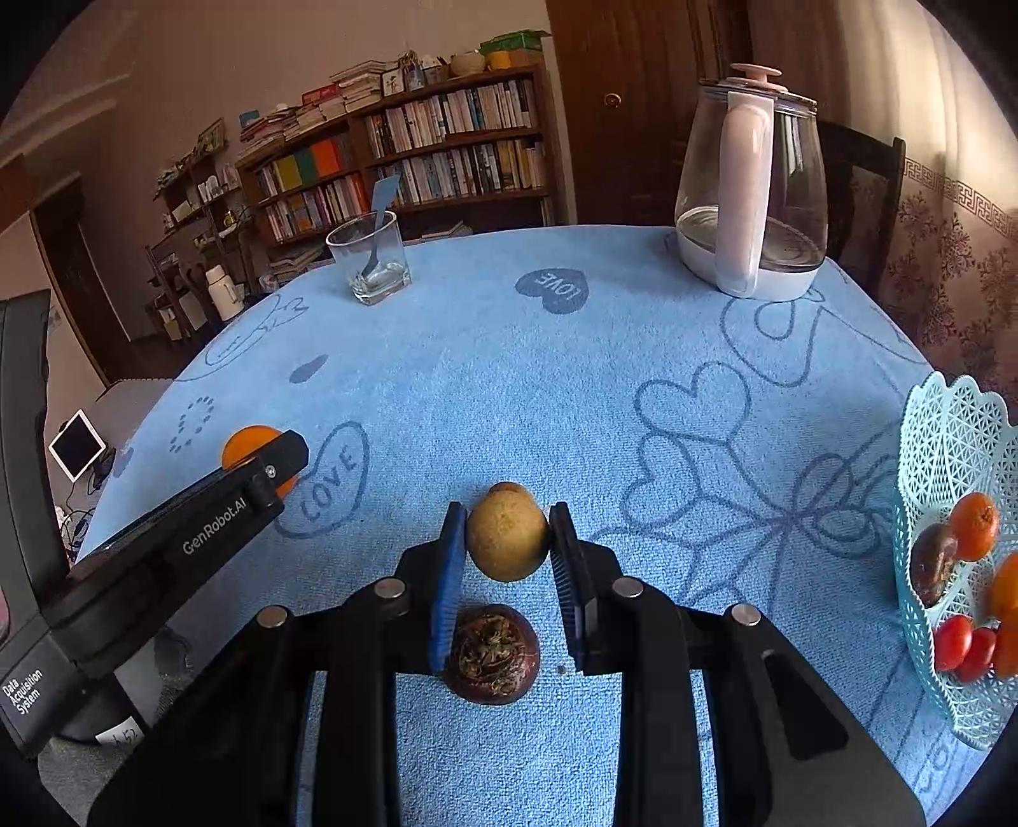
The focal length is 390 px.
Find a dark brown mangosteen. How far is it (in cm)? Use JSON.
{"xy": [490, 654], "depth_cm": 11.9}
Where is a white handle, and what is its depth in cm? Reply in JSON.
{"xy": [751, 198], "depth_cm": 18.5}
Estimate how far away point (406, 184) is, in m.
1.472
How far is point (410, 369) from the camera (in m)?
0.269
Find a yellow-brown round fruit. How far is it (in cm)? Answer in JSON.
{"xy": [506, 539], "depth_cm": 10.6}
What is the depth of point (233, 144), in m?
1.488
